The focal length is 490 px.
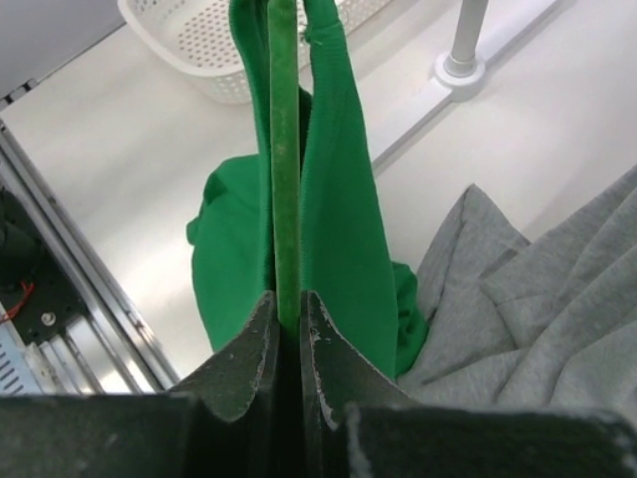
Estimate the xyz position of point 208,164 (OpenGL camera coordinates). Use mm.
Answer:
(-129, 86, -564)

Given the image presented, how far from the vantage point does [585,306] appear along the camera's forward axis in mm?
346

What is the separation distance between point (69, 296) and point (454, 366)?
39.1cm

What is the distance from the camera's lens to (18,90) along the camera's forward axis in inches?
26.04

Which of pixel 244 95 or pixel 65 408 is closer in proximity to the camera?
pixel 65 408

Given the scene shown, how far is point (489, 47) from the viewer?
563mm

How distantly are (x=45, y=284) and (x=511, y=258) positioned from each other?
1.576 ft

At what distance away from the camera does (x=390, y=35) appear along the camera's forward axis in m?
0.61

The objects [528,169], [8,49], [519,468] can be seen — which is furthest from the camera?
[8,49]

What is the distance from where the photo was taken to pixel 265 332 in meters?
0.11

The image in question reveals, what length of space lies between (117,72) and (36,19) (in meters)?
0.14

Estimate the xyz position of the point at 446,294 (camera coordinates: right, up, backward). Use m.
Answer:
(0.119, -0.052, -0.460)

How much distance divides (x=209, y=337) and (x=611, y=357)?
1.070 feet

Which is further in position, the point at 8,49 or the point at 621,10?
the point at 8,49

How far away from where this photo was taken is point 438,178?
525 mm

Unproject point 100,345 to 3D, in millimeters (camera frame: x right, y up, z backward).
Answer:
(-222, -108, -488)

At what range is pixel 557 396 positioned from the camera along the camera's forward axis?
1.146 feet

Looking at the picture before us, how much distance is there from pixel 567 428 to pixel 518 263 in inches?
16.77

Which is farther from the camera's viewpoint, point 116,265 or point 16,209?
point 16,209

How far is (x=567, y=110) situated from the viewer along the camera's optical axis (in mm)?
542

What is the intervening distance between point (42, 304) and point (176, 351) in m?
0.16

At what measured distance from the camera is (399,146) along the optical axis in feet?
1.78

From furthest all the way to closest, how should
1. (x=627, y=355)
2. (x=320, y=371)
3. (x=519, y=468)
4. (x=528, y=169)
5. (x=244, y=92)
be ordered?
(x=244, y=92)
(x=528, y=169)
(x=627, y=355)
(x=320, y=371)
(x=519, y=468)
